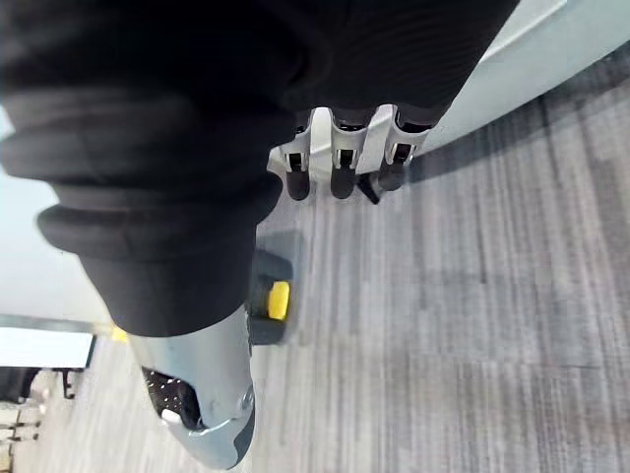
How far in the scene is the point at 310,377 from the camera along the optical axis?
32.76 inches

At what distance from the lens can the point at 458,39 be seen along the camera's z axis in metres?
0.068

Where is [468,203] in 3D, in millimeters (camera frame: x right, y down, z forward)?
(369, -102, 683)

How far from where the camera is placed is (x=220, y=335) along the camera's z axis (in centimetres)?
15.3

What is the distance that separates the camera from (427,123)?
107 mm

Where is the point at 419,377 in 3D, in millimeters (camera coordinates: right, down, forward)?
(250, 289, 661)

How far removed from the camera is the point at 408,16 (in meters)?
0.089

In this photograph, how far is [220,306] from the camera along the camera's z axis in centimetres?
13.2

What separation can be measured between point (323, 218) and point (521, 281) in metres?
0.517

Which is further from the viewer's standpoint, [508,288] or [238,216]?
[508,288]

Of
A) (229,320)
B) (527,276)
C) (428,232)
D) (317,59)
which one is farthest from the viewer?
(428,232)

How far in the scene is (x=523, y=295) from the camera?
22.47 inches

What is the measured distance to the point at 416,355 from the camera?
676 millimetres

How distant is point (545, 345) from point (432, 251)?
27.7 centimetres

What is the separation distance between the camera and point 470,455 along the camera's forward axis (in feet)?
1.834

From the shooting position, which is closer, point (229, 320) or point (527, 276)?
point (229, 320)

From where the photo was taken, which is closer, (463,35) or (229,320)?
(463,35)

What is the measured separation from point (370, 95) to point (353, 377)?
791 mm

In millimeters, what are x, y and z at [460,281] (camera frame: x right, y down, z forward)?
(337, 74, 656)

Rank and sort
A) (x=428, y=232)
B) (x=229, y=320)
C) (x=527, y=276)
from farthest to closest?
(x=428, y=232), (x=527, y=276), (x=229, y=320)

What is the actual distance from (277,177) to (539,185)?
701mm

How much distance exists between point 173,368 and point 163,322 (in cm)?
2.3

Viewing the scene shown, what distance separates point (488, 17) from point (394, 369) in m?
0.730
